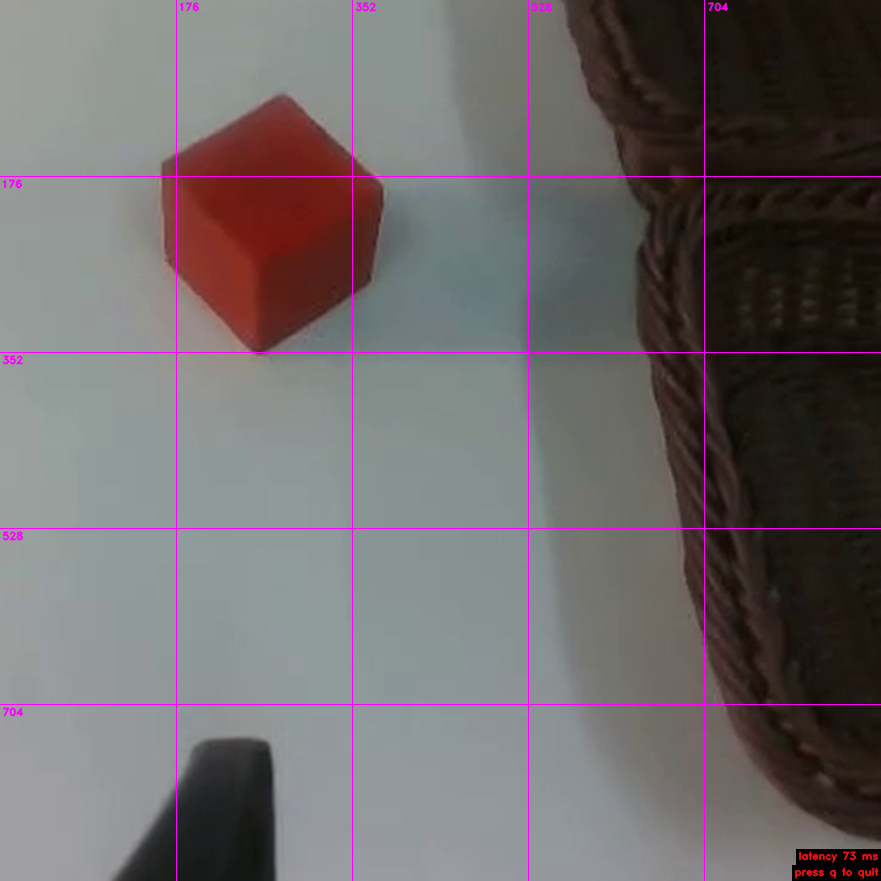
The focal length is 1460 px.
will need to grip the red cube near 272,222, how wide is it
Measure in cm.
It's about 6.6 centimeters across.

